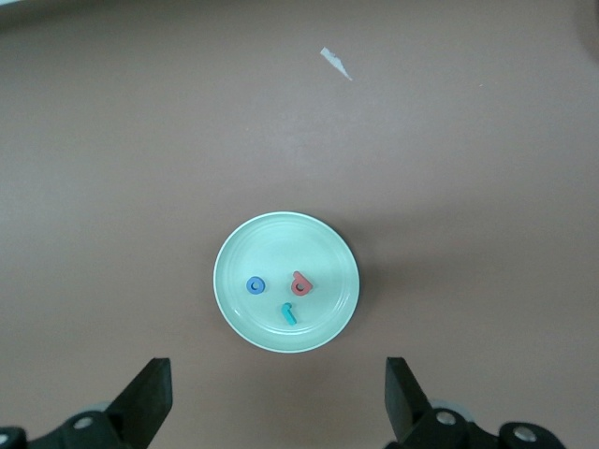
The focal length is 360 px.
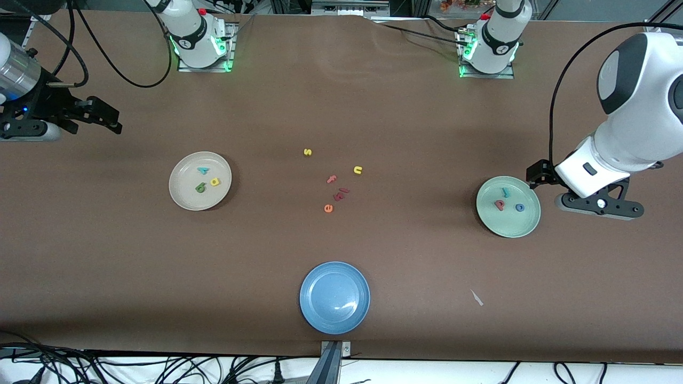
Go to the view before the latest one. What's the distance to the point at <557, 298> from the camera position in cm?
48.1 cm

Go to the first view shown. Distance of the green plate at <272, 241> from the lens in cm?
50.0 cm

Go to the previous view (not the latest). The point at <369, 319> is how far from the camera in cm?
50.9 cm

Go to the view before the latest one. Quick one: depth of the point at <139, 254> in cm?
52.5 cm

